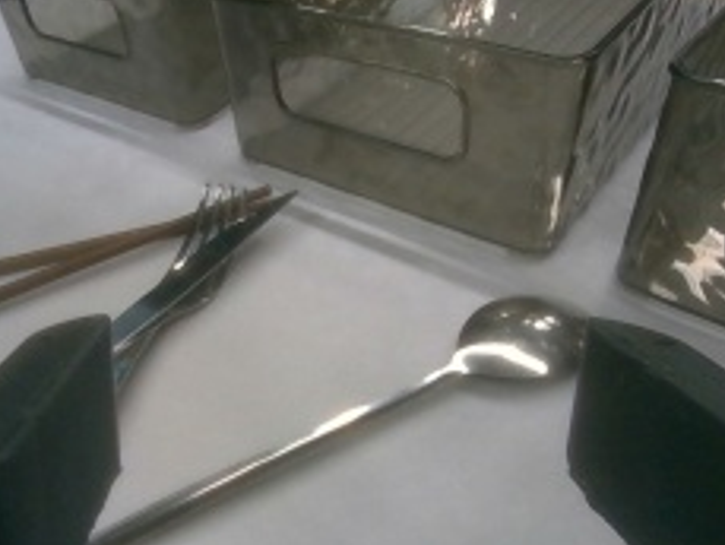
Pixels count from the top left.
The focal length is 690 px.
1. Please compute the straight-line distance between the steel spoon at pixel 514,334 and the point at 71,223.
19.1 centimeters
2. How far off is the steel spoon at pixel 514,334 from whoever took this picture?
23.2 centimeters
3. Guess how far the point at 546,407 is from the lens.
21.1 centimeters
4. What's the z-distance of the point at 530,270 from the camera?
25.6 centimeters
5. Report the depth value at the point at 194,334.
23.8 centimeters
